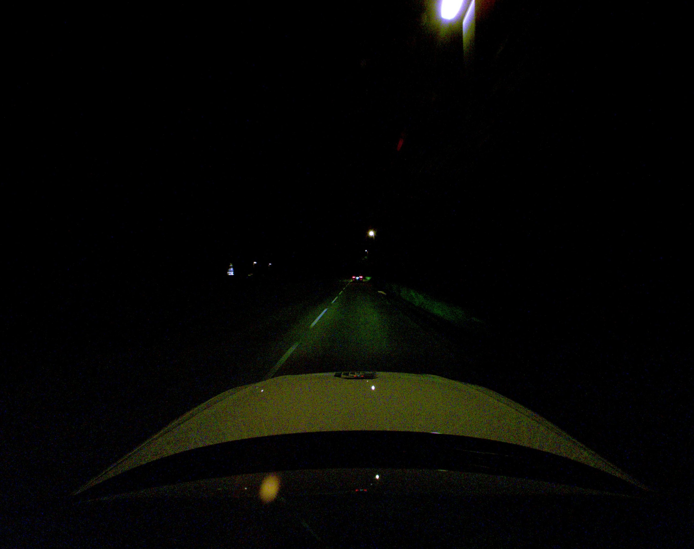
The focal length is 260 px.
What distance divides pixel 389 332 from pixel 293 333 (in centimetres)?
257

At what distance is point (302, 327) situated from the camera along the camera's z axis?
7788 mm

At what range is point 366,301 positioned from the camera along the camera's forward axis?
1473 centimetres

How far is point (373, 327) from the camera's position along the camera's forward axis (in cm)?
740

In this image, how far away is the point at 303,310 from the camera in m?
11.4

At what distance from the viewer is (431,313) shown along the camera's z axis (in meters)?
8.65

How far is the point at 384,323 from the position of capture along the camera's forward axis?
8.02m

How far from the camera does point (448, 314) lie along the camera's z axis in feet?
23.4

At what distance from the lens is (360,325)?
25.5 ft

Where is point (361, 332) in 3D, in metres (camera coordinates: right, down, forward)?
(0.26, 1.56, 6.97)

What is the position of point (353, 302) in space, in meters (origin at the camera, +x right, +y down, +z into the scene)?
(0.09, 1.59, 14.05)

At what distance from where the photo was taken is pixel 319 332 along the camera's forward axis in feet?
23.0

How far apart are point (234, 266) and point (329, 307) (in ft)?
19.6

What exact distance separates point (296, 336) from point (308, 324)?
1.56 metres

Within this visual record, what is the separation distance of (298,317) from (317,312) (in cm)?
147

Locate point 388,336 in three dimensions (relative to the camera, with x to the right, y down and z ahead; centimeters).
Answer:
(91, 155, 640)
